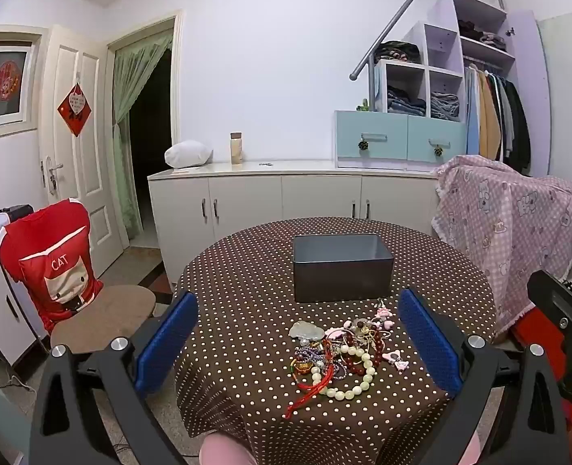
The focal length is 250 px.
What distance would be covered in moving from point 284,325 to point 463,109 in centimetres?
141.0

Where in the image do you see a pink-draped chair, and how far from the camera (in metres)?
(511, 238), 0.612 metres

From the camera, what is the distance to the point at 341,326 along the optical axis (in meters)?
0.298

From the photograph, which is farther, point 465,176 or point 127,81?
point 127,81

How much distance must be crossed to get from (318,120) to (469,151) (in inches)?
36.34

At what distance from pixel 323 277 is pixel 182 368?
220 mm

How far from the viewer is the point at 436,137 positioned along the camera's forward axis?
1050 mm

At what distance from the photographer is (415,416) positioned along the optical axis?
169 millimetres

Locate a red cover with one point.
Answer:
(49, 261)

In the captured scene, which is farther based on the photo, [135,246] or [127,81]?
[135,246]

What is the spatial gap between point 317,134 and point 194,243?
0.981 metres

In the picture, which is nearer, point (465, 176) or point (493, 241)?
point (493, 241)

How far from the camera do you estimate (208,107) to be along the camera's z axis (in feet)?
4.897

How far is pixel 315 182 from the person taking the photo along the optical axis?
3.728 feet

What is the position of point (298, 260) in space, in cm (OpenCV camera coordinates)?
(1.7, 3.7, 33.0)

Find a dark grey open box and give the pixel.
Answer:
(342, 268)

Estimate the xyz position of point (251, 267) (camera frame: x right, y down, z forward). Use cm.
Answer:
(-6.2, 6.3, 44.5)

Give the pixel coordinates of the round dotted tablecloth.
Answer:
(248, 278)

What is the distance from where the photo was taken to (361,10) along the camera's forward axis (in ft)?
3.583

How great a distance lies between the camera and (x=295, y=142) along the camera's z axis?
4.947ft

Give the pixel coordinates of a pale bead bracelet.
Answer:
(362,379)

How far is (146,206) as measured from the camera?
2360 millimetres
